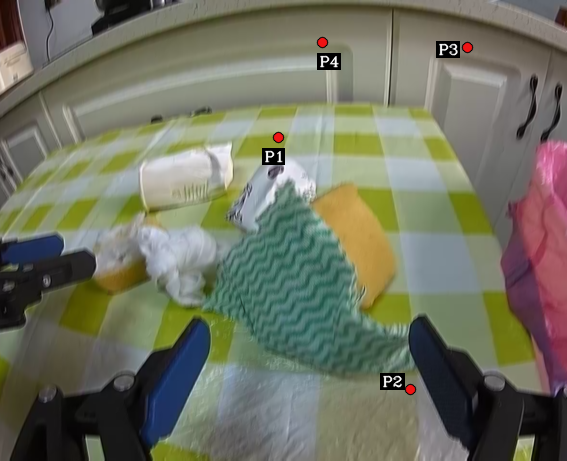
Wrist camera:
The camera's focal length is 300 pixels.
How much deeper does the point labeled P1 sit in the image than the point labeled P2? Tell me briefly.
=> The point labeled P1 is farther by 221 mm.
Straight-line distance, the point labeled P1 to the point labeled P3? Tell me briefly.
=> Estimated: 335 mm.
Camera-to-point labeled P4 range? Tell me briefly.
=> Roughly 381 mm.
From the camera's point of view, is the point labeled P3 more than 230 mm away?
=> yep
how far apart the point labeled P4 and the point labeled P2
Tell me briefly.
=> They're about 447 mm apart.
